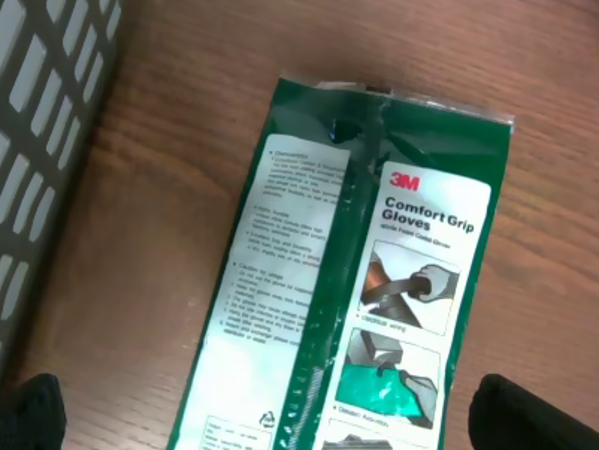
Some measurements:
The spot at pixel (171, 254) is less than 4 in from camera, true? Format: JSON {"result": false}
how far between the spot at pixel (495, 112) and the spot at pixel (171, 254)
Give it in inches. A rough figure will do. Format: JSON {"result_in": 9}
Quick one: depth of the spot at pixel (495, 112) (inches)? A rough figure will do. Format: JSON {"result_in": 13}
